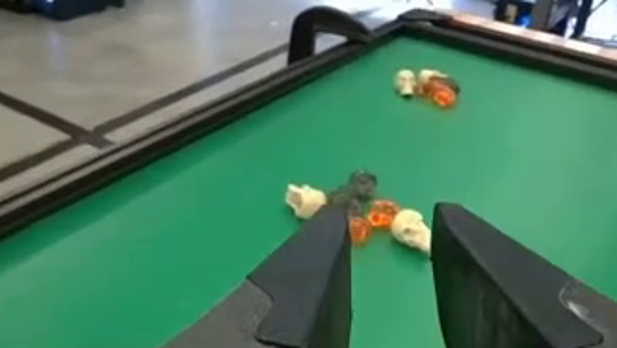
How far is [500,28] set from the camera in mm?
788

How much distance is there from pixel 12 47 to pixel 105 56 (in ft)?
1.302

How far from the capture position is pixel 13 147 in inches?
75.77

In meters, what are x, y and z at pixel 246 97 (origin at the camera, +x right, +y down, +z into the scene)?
(-0.054, -0.068, 0.532)

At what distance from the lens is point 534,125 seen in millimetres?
564

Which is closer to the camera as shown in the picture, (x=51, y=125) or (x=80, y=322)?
(x=80, y=322)

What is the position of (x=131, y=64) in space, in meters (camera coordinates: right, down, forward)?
(-0.752, -0.468, 2.563)

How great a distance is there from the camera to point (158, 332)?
312mm

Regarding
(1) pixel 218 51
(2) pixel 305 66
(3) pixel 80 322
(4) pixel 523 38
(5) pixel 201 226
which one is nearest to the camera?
(3) pixel 80 322

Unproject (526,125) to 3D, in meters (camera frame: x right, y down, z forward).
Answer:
(0.208, -0.046, 0.563)

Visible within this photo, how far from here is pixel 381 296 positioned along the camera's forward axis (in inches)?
13.67

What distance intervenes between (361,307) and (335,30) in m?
0.426

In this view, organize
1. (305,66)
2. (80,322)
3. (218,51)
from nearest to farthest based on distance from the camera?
(80,322), (305,66), (218,51)

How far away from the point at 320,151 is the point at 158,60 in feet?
7.529

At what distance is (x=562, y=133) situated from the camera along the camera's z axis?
55.7cm

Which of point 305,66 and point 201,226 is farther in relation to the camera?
point 305,66

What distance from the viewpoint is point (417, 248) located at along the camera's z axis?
38.6 cm

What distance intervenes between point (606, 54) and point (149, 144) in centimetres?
57.9

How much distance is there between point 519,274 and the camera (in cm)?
7.6

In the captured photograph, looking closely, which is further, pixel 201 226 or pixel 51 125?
pixel 51 125

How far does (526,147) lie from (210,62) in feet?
7.466

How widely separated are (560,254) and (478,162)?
0.120 meters

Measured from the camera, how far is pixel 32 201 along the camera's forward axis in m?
0.372
